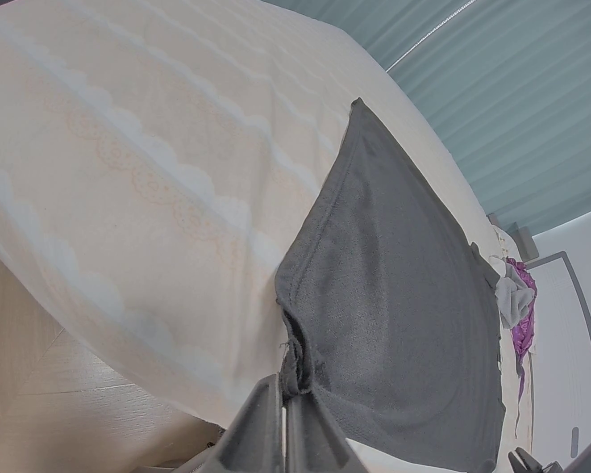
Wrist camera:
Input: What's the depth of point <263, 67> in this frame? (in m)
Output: 0.233 m
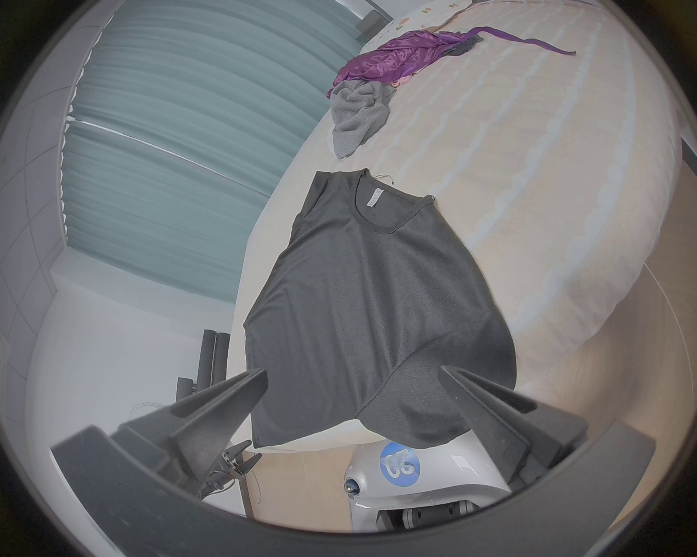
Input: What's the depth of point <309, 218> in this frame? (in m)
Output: 0.437 m
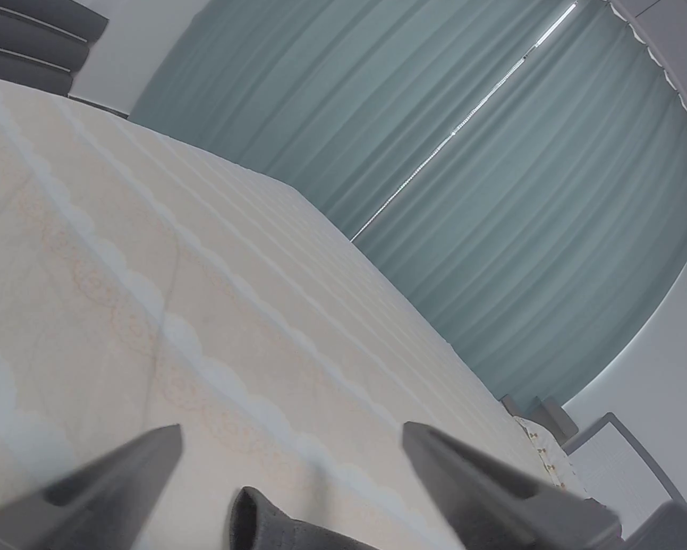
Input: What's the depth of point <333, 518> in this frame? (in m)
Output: 0.095 m
